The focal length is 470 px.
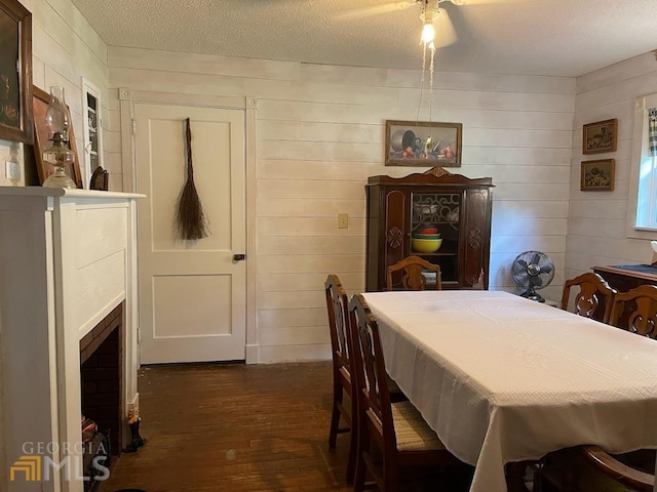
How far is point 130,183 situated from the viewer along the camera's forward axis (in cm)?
355

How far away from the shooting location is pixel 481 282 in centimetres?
367

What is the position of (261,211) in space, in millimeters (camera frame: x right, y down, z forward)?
(-535, -274, 3750)

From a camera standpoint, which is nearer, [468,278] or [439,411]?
[439,411]

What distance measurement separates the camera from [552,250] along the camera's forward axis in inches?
167

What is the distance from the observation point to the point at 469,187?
3615 millimetres

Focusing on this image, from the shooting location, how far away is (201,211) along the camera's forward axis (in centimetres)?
365

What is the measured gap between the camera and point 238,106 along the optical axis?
3.65 metres

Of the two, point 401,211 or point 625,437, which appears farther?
point 401,211

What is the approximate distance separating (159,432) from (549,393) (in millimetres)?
2195

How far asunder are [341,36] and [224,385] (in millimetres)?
2552

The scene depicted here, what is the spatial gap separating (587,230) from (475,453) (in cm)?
320

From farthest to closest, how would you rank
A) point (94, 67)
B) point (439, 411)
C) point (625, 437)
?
point (94, 67) > point (439, 411) > point (625, 437)

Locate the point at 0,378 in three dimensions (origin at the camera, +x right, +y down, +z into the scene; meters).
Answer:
(-1.01, 0.41, 1.45)

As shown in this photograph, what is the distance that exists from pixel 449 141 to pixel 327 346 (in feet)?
6.57

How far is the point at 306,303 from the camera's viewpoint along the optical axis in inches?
153

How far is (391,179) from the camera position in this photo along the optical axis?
3.50 metres

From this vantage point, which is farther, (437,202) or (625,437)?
(437,202)

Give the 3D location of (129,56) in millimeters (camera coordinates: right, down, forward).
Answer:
(-1459, -1391, 3461)

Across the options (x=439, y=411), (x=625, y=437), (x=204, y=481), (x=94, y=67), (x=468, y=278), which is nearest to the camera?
(x=625, y=437)

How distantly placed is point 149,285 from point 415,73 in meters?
2.74

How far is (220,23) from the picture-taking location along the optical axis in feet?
9.67

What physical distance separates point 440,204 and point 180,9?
2222 mm
